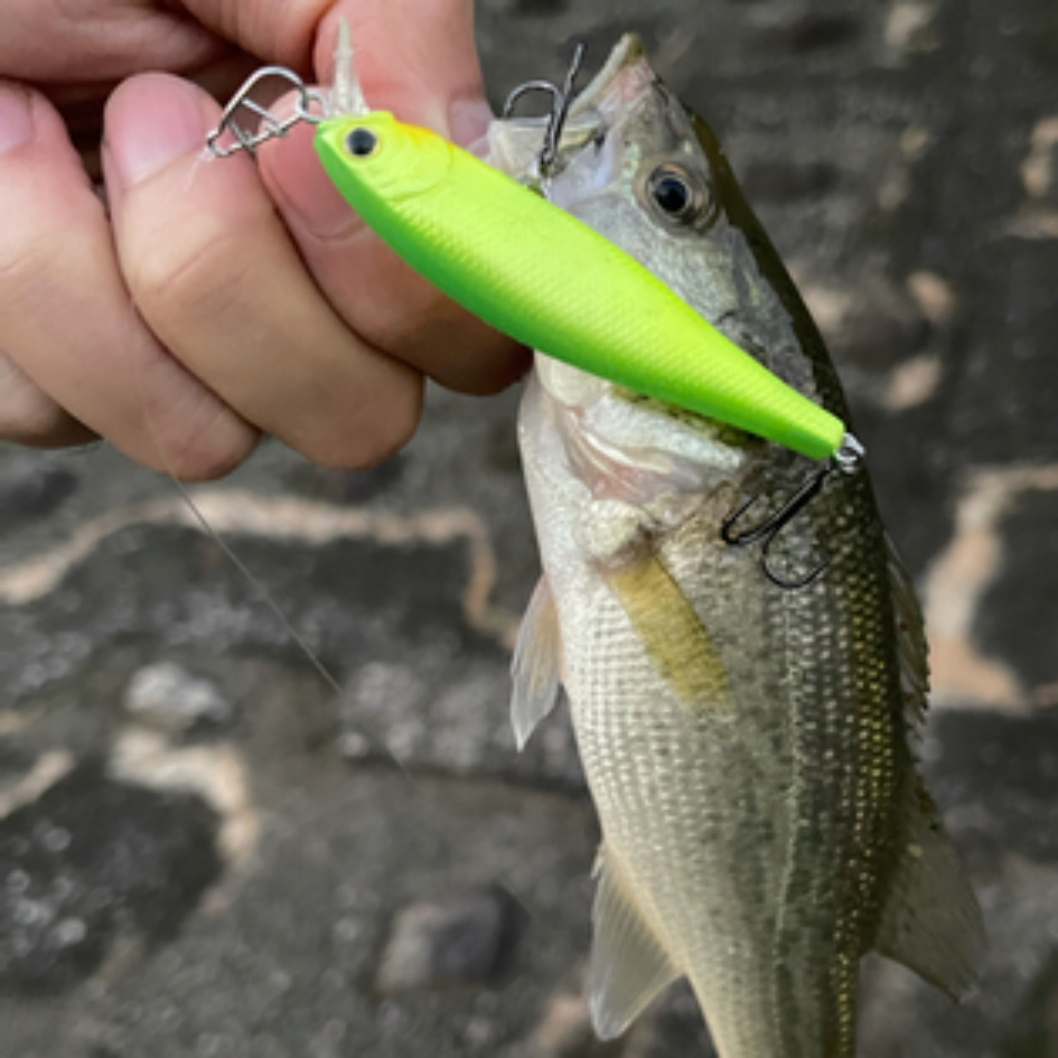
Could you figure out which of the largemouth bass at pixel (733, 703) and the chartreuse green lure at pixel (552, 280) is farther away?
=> The more distant is the largemouth bass.
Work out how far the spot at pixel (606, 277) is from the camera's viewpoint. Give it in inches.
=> Depth: 7.5 inches.
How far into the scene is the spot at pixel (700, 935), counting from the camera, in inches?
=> It's about 10.3 inches away.
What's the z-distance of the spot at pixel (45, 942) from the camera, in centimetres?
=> About 35.1 centimetres from the camera.
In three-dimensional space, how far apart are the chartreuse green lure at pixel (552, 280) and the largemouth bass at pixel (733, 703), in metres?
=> Around 0.081 metres, point to point.
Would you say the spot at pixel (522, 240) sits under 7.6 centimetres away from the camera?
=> No
